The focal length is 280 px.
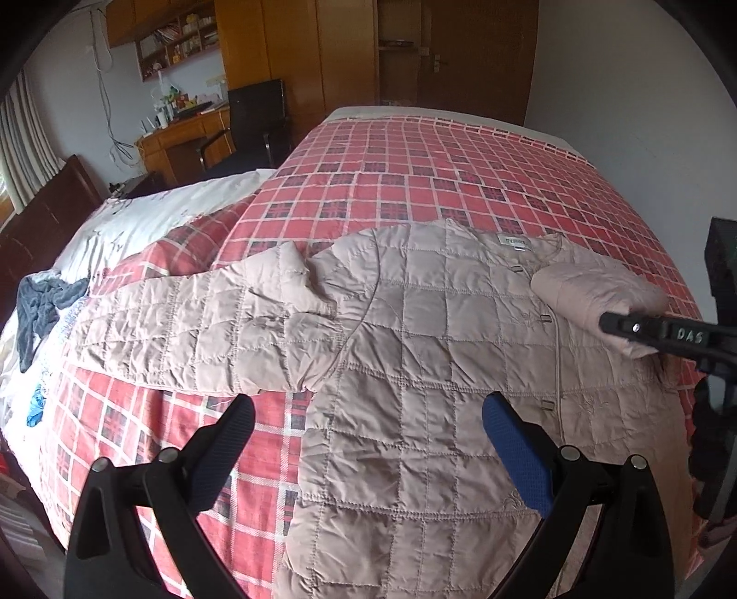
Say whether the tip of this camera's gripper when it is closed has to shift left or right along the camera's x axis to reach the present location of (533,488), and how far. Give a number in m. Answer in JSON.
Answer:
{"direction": "right", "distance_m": 0.047}

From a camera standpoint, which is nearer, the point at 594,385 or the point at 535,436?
the point at 535,436

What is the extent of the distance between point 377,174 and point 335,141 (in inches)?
10.02

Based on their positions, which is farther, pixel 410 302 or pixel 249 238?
pixel 249 238

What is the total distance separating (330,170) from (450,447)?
0.505 metres

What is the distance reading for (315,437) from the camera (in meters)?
0.191

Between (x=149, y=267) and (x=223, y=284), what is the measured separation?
13.8cm

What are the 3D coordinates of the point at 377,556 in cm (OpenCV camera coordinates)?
(0.6, 16.9, 14.2)

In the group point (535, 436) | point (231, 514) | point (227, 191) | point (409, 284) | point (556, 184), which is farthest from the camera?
point (227, 191)

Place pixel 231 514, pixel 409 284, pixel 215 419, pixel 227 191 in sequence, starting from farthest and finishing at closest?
pixel 227 191, pixel 409 284, pixel 215 419, pixel 231 514

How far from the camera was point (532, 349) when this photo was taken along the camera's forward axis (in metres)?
0.249

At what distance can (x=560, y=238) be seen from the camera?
348 mm

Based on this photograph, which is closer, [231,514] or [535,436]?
[535,436]

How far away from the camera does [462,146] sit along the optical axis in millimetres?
597

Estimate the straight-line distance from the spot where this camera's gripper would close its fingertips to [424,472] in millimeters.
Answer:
107

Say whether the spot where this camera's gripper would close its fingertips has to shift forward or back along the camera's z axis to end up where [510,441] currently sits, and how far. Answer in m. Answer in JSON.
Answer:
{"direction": "back", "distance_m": 0.052}

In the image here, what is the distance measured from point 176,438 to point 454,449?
0.849 feet

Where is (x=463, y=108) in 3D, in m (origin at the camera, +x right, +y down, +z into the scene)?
(0.794, -1.729, 1.824)

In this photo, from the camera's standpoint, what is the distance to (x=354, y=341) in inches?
9.95

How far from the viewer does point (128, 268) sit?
0.349m

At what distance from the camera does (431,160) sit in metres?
0.525

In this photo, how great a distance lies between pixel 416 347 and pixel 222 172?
172.2 centimetres

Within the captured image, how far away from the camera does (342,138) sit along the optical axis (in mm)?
632

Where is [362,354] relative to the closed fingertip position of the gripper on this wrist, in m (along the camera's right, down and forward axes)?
(-0.006, 0.001, 0.114)

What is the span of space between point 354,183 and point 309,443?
1.378ft

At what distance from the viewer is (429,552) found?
144 mm

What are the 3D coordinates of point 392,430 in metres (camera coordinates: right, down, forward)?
(0.018, 0.090, 0.204)
